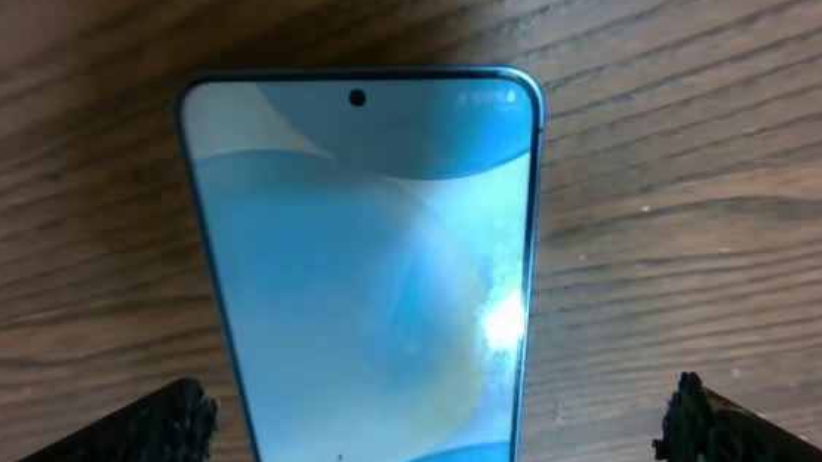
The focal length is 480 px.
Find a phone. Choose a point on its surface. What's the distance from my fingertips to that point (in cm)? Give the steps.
Where the fingertips would meet: pixel (442, 406), depth ≈ 9.5 cm
Phone: pixel (365, 168), depth ≈ 9.9 cm
Ahead = object depth - fingertip depth = 9.9 - 9.5 = 0.4 cm
Right of the fingertips ≈ -1.6 cm
Down from the fingertips ≈ -4.8 cm
Straight-line distance = sqrt(ahead^2 + right^2 + down^2) = sqrt(0.4^2 + (-1.6)^2 + (-4.8)^2) = 5.1 cm
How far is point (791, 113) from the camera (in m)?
0.110
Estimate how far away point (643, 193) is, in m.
0.116
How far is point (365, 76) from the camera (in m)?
0.093
